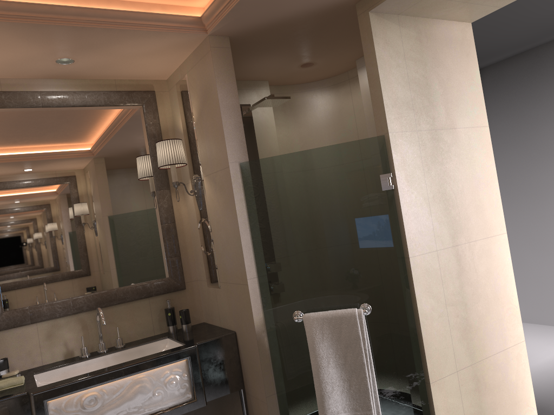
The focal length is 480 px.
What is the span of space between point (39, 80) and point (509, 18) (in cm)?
327

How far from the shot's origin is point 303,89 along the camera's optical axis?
3.86m

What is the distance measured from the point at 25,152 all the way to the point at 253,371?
5.87ft

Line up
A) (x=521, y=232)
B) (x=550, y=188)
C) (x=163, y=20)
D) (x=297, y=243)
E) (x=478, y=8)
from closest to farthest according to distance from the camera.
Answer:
(x=163, y=20)
(x=478, y=8)
(x=550, y=188)
(x=521, y=232)
(x=297, y=243)

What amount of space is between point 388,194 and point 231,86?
313 cm

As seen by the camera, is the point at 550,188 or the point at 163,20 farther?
the point at 550,188

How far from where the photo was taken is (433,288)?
2452mm

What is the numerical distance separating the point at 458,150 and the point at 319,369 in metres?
1.40

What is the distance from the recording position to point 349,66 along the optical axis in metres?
3.59

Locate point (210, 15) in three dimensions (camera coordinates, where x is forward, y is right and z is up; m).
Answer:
(2.45, -0.34, 0.98)

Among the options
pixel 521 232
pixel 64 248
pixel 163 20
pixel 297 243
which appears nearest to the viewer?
pixel 163 20

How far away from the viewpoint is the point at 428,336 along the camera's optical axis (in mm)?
2404

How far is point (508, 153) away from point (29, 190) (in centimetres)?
430

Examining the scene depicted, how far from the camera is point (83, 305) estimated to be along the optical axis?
9.15 feet

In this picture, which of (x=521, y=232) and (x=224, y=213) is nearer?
(x=224, y=213)

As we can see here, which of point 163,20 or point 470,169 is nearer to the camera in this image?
point 163,20

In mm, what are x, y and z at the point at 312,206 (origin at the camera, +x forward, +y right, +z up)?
(5781, 427, 16)

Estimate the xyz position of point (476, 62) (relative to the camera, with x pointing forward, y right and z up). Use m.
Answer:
(2.81, 1.17, 0.85)

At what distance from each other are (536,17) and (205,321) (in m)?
3.30

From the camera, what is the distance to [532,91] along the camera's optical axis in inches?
179

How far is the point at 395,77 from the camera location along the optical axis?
2.46m

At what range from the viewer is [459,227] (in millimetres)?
2596

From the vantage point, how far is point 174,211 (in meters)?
3.16
